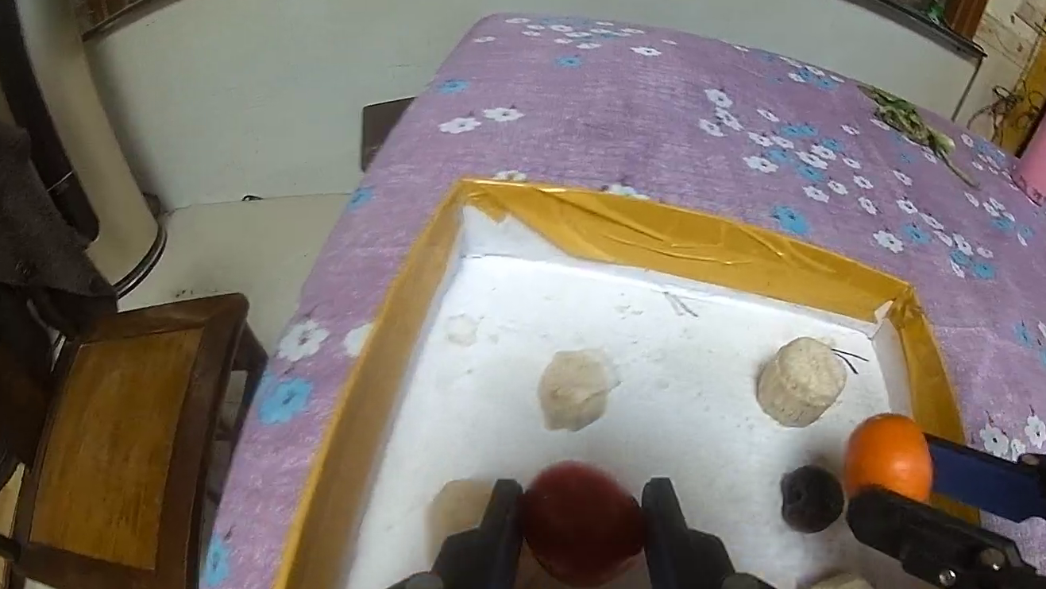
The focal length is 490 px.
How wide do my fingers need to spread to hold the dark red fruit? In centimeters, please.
3
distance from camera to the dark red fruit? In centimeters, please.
11
